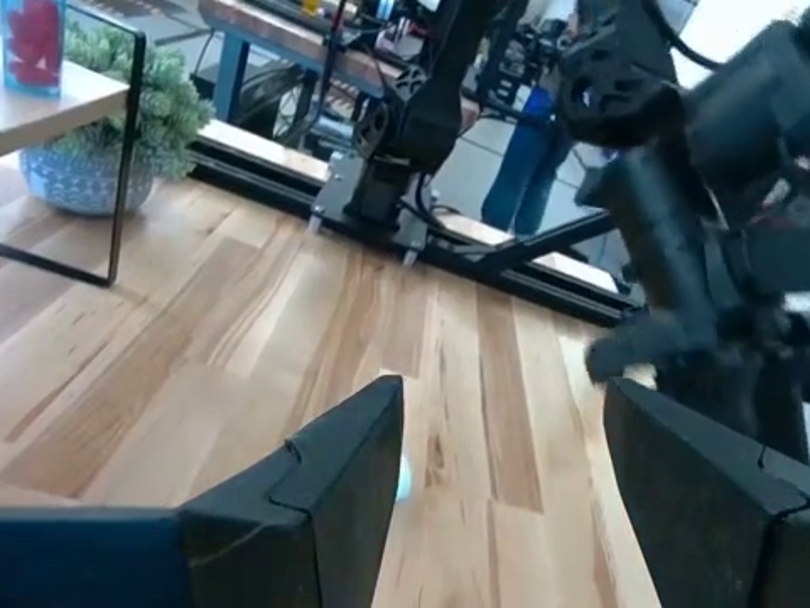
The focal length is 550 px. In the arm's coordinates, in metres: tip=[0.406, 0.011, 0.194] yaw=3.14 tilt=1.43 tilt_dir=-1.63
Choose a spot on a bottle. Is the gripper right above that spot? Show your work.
Bottle: pixel (39, 81)
Going straight down, the gripper lands: below the picture
Error right in the picture: about -0.218 m
Error up in the picture: about 0.201 m
Picture right, in the arm's axes = (cos(yaw), sin(yaw)) = (cos(3.14), sin(3.14)) = (-1.000, 0.002)
Picture up, in the arm's axes = (-sin(yaw), cos(yaw)) = (-0.002, -1.000)
Move = error right * picture right + error up * picture up = -0.218 * (-1.000, 0.002) + 0.201 * (-0.002, -1.000) = (0.218, -0.201) m
Target = tip + move = (0.406, 0.011) + (0.218, -0.201) = (0.624, -0.190) m
Length of the move = sqrt(0.218^2 + (-0.201)^2) = 0.297 m
Lined up (within 0.02 m)? 0.297 >= 0.02, so no
